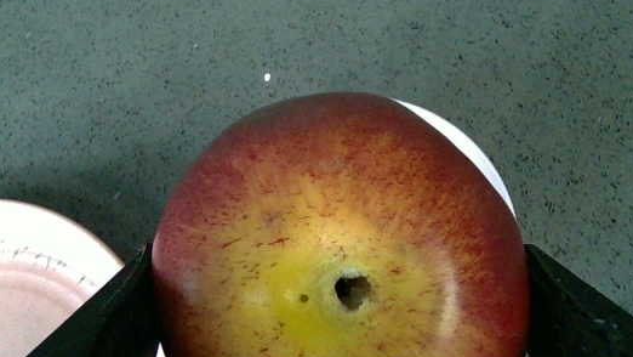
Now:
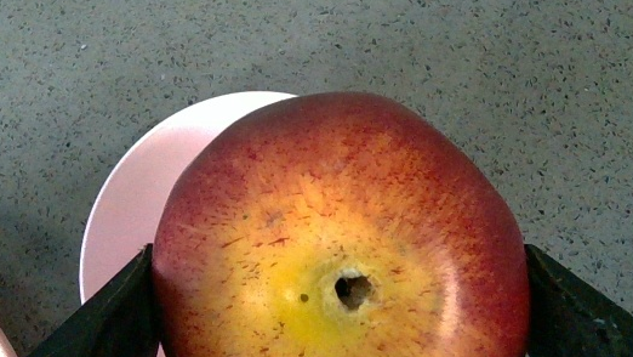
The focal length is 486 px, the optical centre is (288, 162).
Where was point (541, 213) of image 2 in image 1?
[613, 221]
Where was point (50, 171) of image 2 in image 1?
[167, 154]
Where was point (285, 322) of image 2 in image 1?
moved
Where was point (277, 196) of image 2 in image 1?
moved
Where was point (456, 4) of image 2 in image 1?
[538, 26]
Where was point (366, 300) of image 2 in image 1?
moved
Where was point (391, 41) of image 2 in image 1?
[476, 58]
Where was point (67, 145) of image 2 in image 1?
[181, 132]
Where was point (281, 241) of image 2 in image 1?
moved
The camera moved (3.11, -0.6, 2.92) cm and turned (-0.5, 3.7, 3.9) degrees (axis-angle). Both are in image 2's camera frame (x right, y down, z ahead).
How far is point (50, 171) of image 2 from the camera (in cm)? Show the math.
Same point in image 1: (167, 154)
Lens distortion: small
With the camera's turn undone = (167, 154) rotated by (0.5, -3.7, -3.9) degrees = (133, 159)
Disparity in x = 133 - 50 = 83 px
Pixels from centre = 133 - 288 = -155 px
Depth = (focal length * move right - pixels from centre * move ahead) / disparity = (486 * 3.11 - (-155) * 2.92) / 83 = (1511.46 - (-452.6)) / 83 = 1964.06 / 83 = 23.7 cm
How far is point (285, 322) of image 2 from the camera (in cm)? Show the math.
Same point in image 1: it moved, so can't triangulate
Depth ≈ 7.5 cm
